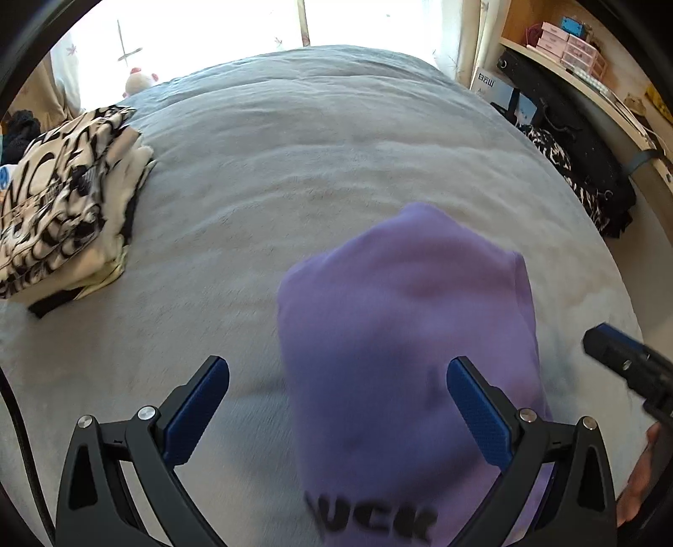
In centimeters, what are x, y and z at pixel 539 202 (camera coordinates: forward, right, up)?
(34.9, 37.6, 15.4)

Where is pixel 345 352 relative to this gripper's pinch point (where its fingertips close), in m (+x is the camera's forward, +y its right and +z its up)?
(0.009, 0.006, -0.002)

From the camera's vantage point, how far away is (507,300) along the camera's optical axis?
0.609 feet

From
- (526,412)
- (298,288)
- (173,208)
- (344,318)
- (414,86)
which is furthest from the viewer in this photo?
(414,86)

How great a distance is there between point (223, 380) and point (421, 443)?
0.102 m

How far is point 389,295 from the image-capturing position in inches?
5.92

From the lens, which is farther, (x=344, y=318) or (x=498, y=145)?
(x=498, y=145)

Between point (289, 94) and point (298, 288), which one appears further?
point (289, 94)

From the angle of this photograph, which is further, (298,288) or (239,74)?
(239,74)

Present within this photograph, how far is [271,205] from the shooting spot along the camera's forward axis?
11.91 inches

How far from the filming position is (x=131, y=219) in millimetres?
289

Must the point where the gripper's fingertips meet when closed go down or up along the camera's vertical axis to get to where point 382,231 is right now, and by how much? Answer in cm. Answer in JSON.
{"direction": "up", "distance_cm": 7.1}

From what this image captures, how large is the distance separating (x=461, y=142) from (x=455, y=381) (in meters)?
0.485

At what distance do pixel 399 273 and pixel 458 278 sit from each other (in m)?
0.048

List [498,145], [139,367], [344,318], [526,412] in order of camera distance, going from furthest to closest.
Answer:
[498,145], [139,367], [344,318], [526,412]

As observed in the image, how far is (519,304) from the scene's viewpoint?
19.1 cm

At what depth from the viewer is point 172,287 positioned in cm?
25.1

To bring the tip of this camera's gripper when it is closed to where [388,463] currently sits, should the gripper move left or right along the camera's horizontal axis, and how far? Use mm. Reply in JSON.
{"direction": "right", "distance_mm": 28}

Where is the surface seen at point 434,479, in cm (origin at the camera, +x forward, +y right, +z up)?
(10.0, 5.2, -10.1)

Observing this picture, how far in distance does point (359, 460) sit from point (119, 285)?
0.334 metres

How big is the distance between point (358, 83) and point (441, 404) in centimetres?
66.4

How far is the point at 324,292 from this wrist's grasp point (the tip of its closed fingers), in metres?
0.044

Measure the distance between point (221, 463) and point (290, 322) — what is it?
0.153 meters

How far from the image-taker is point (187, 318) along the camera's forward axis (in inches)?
9.29

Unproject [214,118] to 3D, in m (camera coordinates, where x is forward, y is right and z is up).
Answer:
(0.388, -0.236, 0.325)

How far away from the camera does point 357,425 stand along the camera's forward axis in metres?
0.124

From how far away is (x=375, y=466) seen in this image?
112mm
